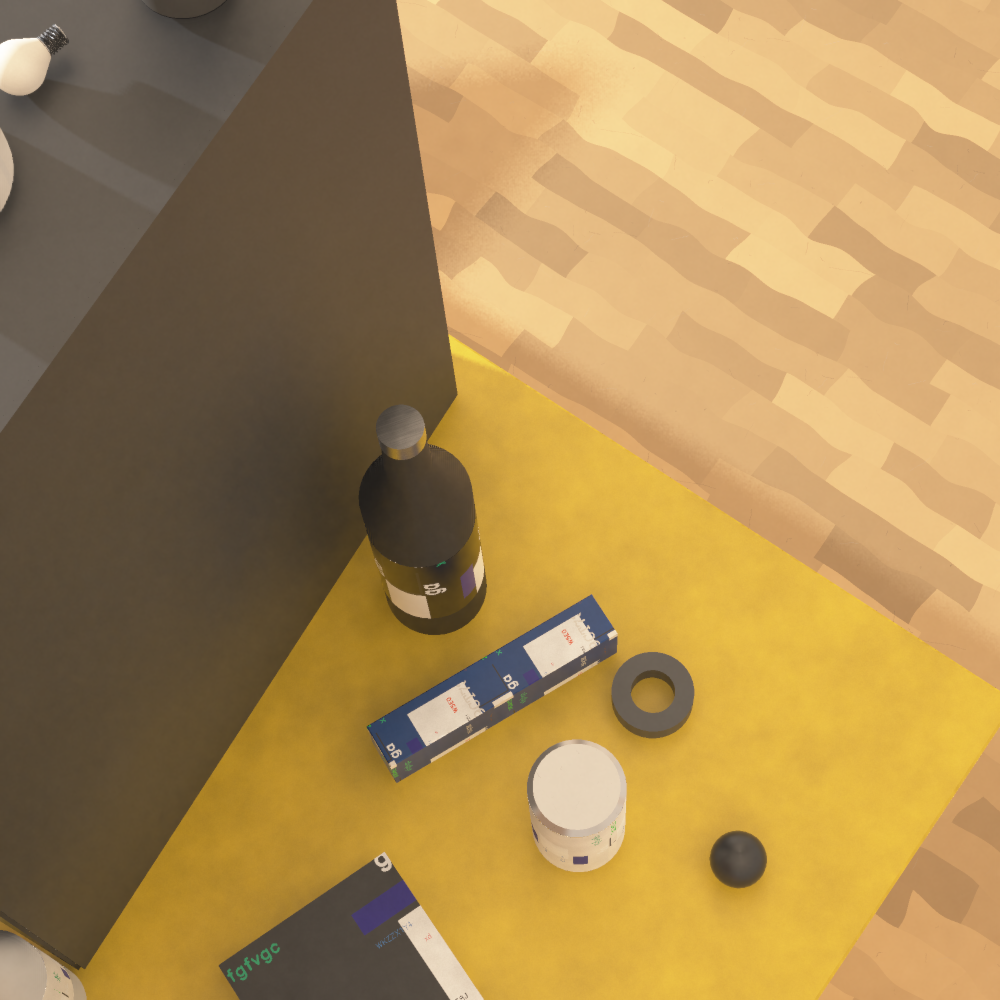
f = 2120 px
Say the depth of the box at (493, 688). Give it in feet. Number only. 4.9
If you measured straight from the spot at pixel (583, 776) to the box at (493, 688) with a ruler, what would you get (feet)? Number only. 0.4
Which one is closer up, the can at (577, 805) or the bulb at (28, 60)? bulb
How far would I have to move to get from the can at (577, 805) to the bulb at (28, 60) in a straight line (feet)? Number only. 2.0
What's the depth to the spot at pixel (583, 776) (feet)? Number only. 4.6
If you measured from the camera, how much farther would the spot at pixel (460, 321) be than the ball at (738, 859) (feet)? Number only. 3.4
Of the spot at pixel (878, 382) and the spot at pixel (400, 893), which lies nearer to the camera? spot at pixel (400, 893)
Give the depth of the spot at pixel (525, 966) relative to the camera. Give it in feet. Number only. 4.9
